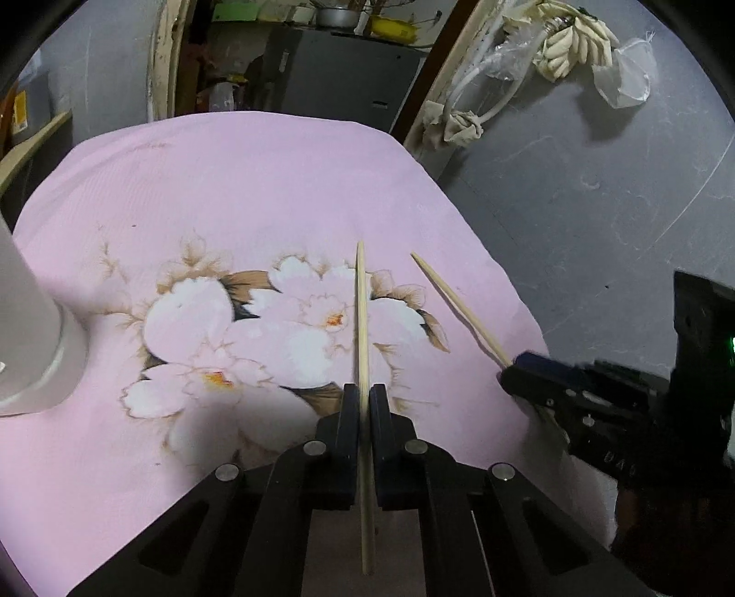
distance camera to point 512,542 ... 4cm
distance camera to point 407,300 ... 19cm
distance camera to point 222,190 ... 18cm
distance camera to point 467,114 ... 53cm
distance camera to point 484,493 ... 6cm
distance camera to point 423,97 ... 62cm
